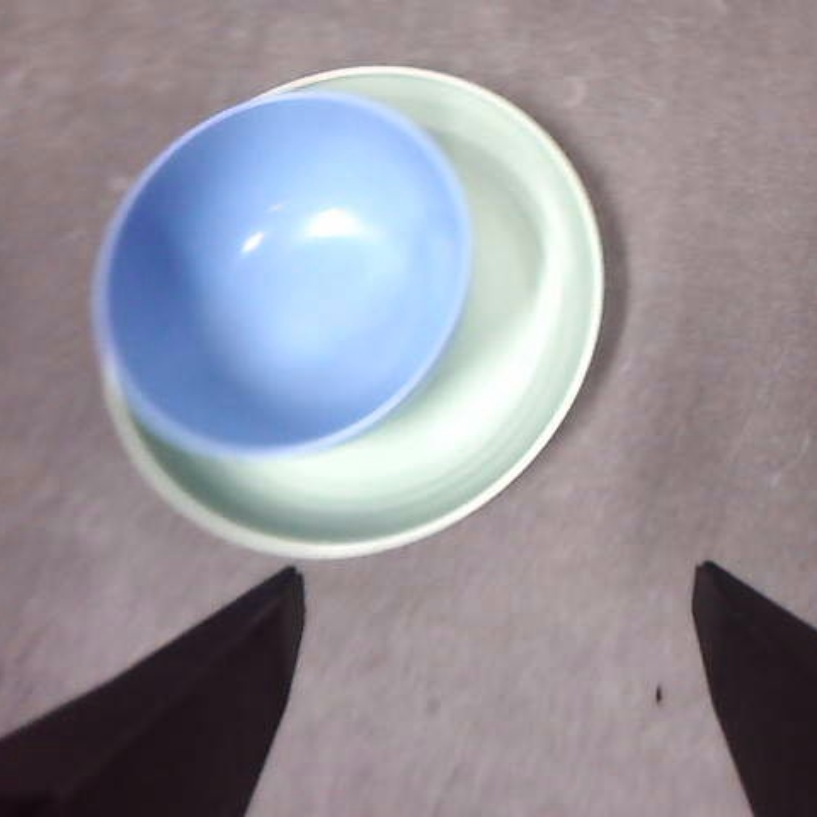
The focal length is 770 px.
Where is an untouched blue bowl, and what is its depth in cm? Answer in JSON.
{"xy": [283, 271], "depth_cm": 33.7}
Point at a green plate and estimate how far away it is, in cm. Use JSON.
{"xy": [370, 494], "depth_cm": 30.2}
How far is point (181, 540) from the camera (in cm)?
31.2
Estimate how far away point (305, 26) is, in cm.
37.0
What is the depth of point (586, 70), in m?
0.344
